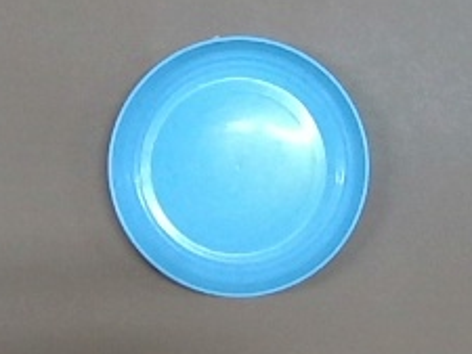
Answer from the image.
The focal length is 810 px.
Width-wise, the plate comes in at 0.197m.
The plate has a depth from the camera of 0.633m.
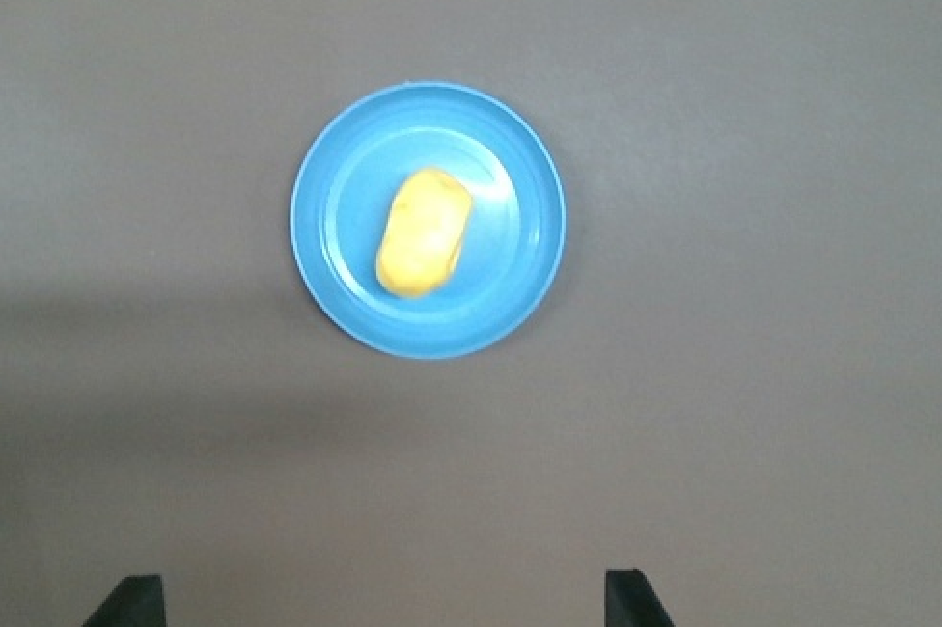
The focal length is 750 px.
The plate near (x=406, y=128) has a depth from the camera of 0.544m.
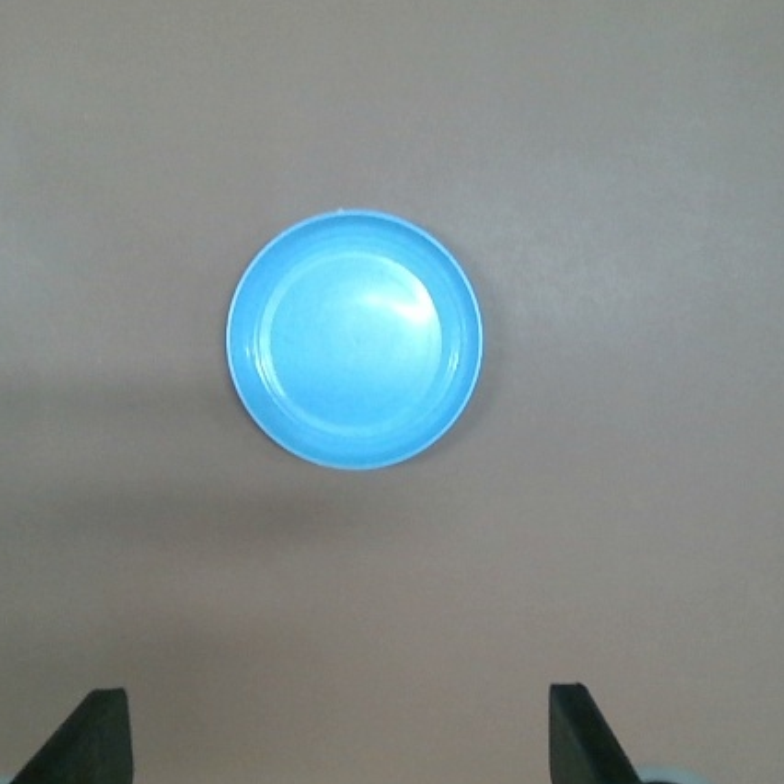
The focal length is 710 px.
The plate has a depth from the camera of 0.562m.
